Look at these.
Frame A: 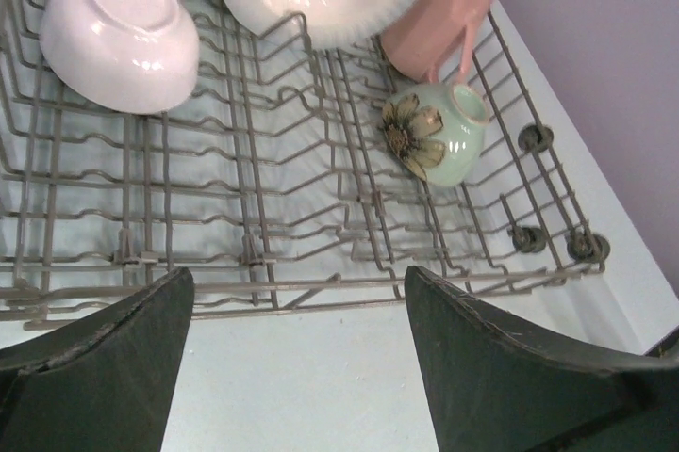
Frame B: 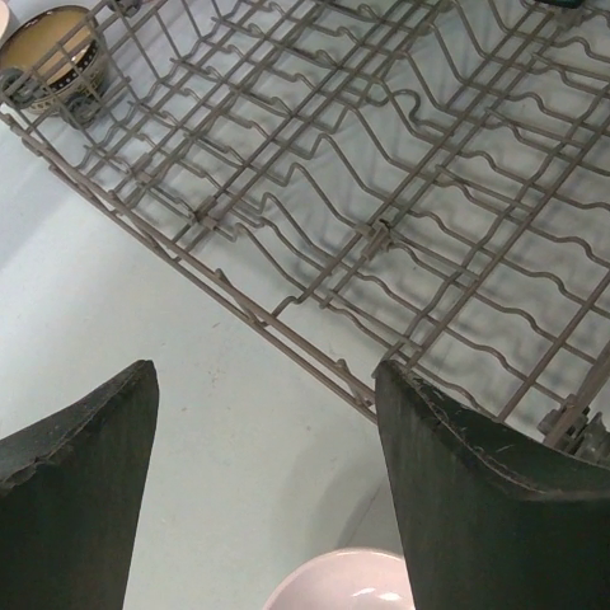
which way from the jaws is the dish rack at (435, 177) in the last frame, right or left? right
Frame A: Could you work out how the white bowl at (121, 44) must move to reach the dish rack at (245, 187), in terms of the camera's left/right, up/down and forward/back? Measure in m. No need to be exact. 0.07 metres right, 0.09 metres down and 0.06 metres forward
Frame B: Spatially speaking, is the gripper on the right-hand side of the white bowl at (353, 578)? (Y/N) N
